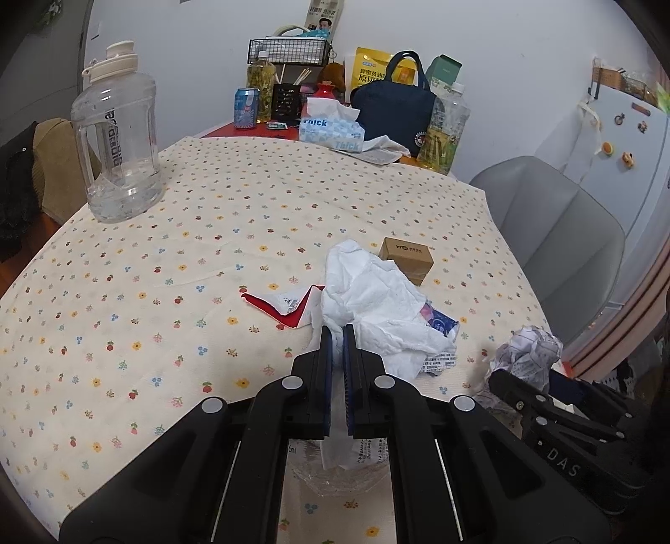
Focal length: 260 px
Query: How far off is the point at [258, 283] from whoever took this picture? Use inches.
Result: That's 8.2 inches.
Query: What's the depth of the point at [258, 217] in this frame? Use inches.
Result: The point at [258, 217] sits about 11.1 inches away.
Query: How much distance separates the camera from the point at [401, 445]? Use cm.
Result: Around 5.1 centimetres.
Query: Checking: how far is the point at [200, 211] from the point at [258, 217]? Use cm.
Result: Roughly 7.3 centimetres in a straight line.
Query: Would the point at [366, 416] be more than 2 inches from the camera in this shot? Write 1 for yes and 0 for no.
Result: 1
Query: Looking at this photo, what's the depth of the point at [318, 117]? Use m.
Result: Looks like 0.484 metres.
